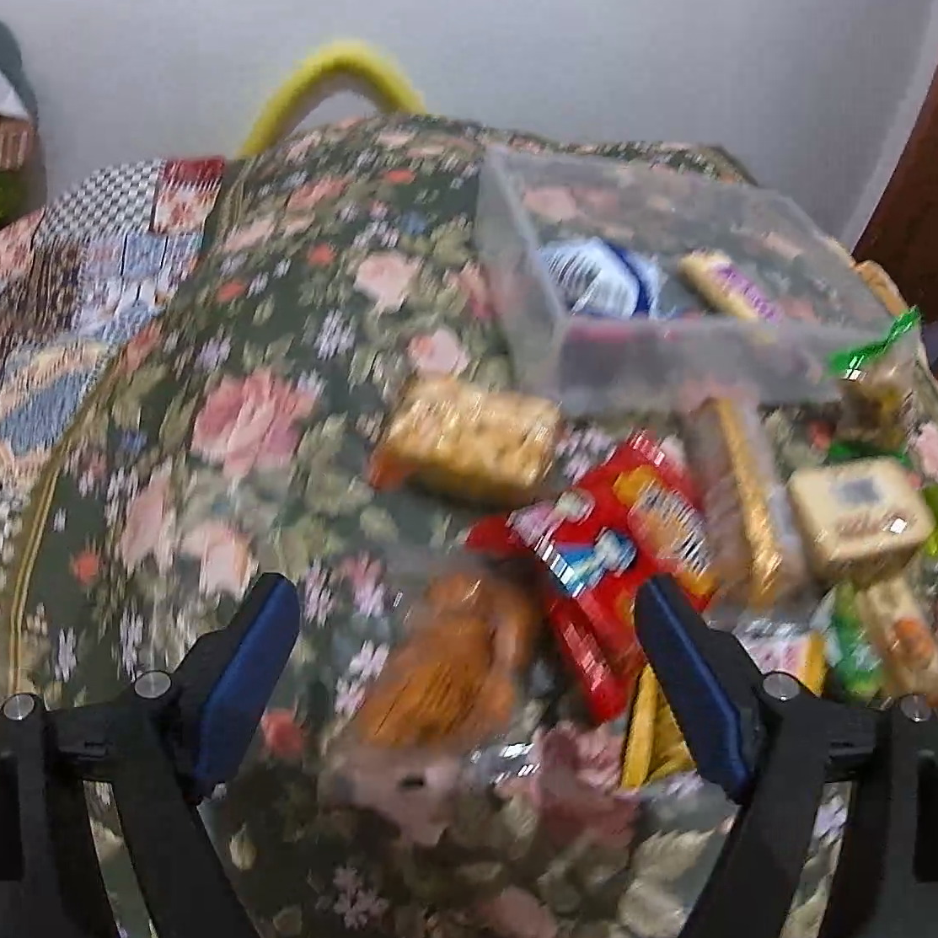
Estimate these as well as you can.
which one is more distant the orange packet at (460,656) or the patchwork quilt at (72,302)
The patchwork quilt is the more distant one.
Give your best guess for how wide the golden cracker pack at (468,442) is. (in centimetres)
Approximately 5.3 cm.
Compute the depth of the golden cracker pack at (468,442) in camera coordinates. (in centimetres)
Somewhere near 22.1 cm.
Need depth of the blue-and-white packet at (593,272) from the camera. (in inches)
I'd estimate 10.2 in.
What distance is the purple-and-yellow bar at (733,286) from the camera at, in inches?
The depth is 12.4 in.
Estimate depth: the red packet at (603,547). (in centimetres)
Its depth is about 18.3 cm.
